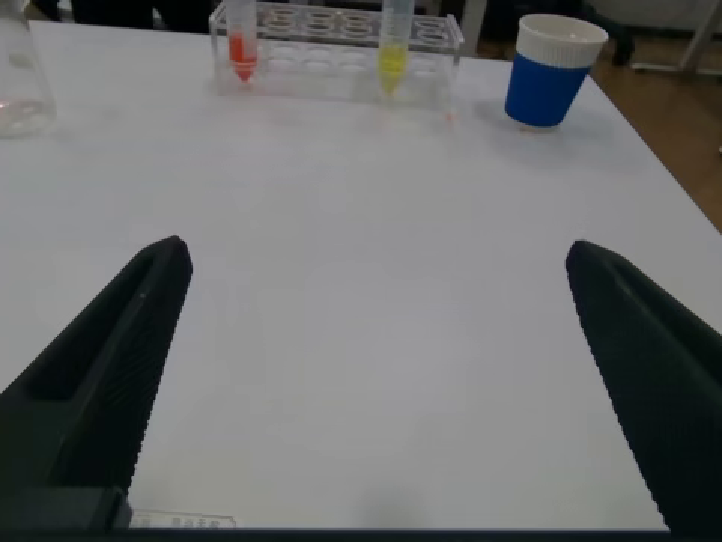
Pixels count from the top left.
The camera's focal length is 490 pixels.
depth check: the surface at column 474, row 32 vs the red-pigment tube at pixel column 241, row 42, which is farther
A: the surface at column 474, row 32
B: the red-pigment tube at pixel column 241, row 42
A

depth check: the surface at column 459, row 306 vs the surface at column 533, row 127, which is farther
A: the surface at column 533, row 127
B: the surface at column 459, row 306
A

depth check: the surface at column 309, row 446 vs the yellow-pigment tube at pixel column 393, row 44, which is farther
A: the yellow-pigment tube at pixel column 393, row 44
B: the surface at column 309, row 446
A

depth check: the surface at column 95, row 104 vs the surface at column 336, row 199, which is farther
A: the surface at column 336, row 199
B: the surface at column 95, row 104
B

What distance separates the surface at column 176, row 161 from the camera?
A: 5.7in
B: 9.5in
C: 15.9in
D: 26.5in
C

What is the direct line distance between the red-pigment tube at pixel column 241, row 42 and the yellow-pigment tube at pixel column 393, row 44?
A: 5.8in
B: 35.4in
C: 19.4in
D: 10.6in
A

